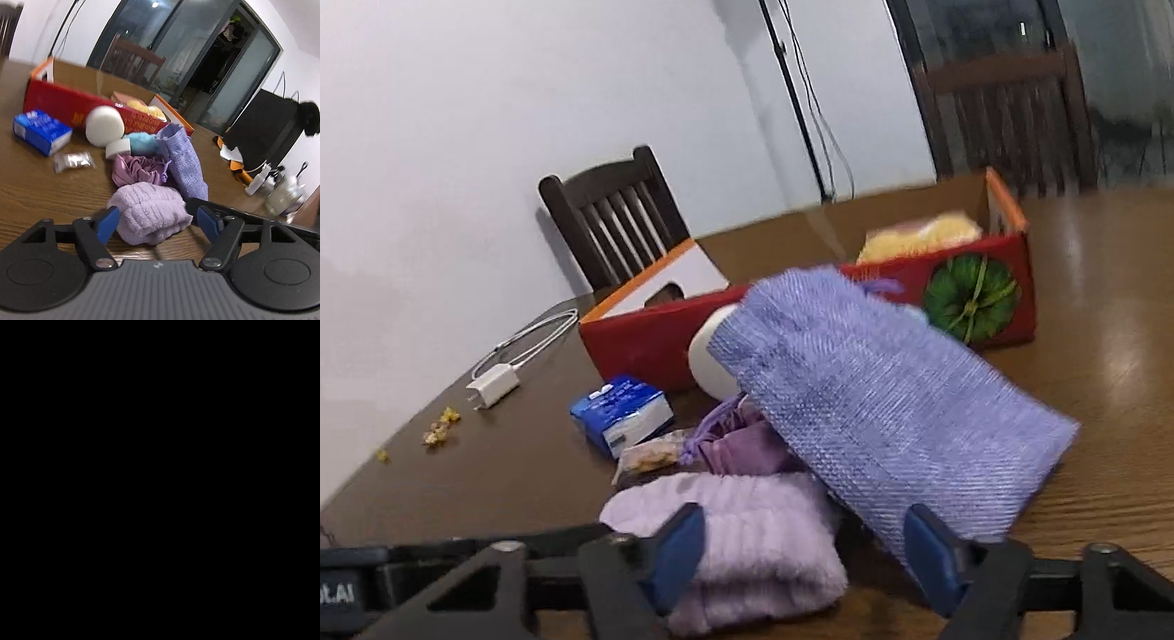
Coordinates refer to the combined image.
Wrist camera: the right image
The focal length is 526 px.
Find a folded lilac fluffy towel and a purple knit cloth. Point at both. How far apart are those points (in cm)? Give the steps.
Folded lilac fluffy towel: pixel (748, 545), depth ≈ 17.5 cm
Purple knit cloth: pixel (873, 403), depth ≈ 18.8 cm
Offset across the image ≈ 6.6 cm
Depth offset = 18.8 − 17.5 = 1.3 cm
Straight-line distance = √(offset across the image² + depth offset²) = √(6.6² + 1.3²) = 6.7 cm
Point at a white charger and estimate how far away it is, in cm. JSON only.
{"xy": [495, 387], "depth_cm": 50.8}
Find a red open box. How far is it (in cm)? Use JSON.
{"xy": [645, 344], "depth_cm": 36.3}
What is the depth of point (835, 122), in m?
1.725
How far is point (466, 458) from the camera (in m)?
0.412
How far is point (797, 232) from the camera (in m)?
0.520
